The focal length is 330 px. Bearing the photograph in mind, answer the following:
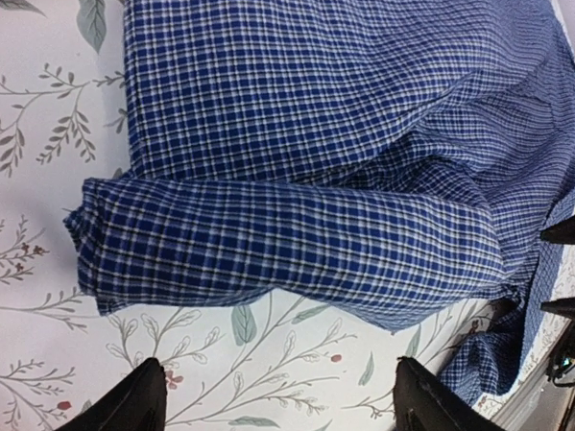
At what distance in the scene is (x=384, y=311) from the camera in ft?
0.437

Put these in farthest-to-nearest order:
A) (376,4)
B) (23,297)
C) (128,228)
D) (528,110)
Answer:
(528,110), (376,4), (23,297), (128,228)

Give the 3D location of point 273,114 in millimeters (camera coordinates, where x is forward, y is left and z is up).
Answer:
(141, 6, 45)

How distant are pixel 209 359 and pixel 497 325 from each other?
0.275m

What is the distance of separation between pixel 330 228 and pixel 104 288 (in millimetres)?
76

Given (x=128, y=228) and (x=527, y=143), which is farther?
(x=527, y=143)

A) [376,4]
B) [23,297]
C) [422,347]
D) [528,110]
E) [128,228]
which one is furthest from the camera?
[528,110]

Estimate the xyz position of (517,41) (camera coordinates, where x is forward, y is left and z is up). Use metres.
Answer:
(0.237, -0.230, 0.170)

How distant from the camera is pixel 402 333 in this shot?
0.712ft

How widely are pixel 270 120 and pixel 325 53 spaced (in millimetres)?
51

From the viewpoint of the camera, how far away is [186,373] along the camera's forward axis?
0.501 feet

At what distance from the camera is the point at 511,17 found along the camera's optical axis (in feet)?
0.797

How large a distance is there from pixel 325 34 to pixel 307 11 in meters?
0.016

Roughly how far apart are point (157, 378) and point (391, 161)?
0.166 m

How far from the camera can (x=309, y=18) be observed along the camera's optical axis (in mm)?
149

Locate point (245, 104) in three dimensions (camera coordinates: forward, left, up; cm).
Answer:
(13.6, 1.8, 4.9)

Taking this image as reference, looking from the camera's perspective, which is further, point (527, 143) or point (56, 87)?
point (527, 143)

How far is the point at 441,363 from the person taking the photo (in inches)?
9.62

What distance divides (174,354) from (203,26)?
0.519 feet

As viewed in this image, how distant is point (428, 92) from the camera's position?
157 mm

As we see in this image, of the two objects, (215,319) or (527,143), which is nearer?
(215,319)

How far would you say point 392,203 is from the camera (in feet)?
0.420

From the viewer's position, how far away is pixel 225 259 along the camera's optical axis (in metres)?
0.095
